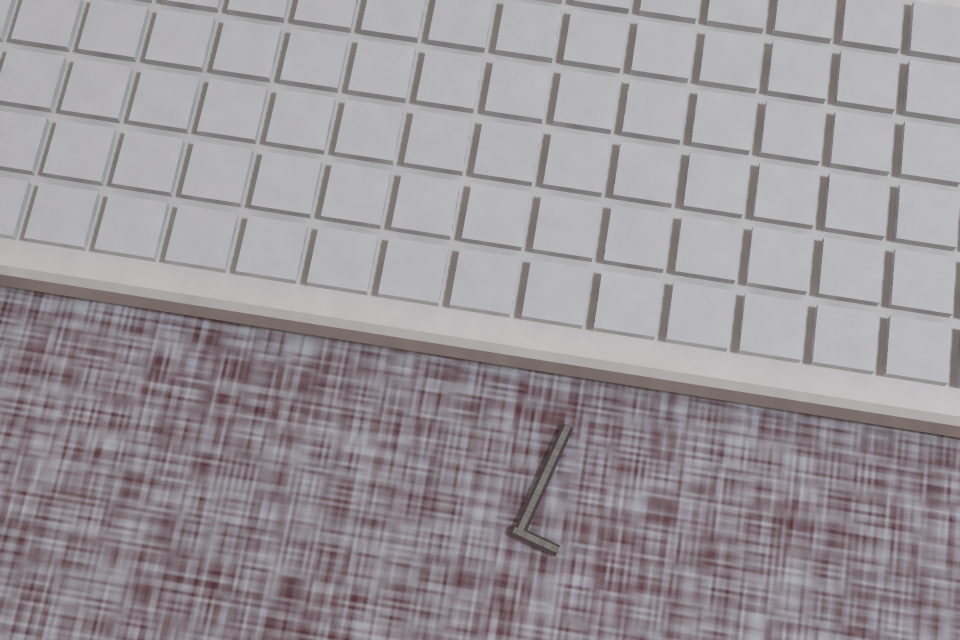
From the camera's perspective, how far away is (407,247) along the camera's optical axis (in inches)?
15.00

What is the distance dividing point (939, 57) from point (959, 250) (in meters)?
0.057

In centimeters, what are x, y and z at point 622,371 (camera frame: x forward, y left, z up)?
(37.6, -3.7, -1.3)

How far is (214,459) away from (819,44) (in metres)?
0.202

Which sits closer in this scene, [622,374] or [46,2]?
[622,374]

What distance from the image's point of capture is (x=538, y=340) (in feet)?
1.234

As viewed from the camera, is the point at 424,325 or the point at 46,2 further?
the point at 46,2

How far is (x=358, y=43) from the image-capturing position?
1.313 feet

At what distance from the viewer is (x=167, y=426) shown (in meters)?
0.382

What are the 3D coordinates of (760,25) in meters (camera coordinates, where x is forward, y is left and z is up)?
(0.403, -0.078, 0.082)

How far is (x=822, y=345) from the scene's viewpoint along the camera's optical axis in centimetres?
37.4

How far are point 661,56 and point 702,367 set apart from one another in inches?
3.52

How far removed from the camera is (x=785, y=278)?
379mm

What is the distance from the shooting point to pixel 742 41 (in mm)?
402

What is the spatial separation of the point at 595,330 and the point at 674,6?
9.8 cm

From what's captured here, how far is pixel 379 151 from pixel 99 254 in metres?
0.079

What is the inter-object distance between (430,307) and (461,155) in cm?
4.3

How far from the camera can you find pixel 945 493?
37.9 centimetres

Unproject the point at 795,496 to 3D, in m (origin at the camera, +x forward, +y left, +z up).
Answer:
(0.378, -0.083, -0.046)

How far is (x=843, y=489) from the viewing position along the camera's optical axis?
0.379 meters
